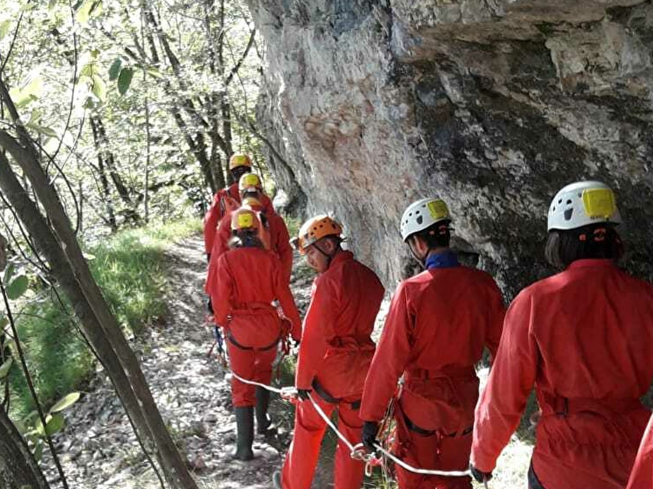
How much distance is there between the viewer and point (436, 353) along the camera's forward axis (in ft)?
13.2

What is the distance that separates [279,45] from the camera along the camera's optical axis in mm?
7492

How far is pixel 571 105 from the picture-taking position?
4377 millimetres

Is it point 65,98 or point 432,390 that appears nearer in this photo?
point 432,390

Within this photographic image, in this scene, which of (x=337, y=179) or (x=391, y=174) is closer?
(x=391, y=174)

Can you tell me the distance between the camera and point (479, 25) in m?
4.06

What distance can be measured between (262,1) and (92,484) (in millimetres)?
5392

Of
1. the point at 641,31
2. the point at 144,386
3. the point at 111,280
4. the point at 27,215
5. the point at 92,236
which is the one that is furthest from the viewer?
the point at 92,236

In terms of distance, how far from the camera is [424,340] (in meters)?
3.98

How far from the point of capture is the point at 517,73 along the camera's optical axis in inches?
178

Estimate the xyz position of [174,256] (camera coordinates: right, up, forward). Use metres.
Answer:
(-2.74, -0.22, 12.85)

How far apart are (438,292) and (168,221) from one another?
14.9m

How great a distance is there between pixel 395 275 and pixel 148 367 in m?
3.35

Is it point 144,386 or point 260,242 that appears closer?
point 144,386

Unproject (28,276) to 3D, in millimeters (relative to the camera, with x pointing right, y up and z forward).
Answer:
(-893, -97, 2139)

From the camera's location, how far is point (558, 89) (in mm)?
4363

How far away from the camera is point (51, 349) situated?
9709 millimetres

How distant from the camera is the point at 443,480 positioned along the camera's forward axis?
4.15 m

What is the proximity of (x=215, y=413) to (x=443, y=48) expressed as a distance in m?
4.89

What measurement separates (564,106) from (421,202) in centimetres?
115

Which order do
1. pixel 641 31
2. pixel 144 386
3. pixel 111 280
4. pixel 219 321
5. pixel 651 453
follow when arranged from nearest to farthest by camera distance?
pixel 651 453, pixel 144 386, pixel 641 31, pixel 219 321, pixel 111 280

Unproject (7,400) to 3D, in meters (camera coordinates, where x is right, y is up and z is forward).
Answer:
(-1.15, -0.57, 2.58)

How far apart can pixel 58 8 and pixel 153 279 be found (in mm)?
6335
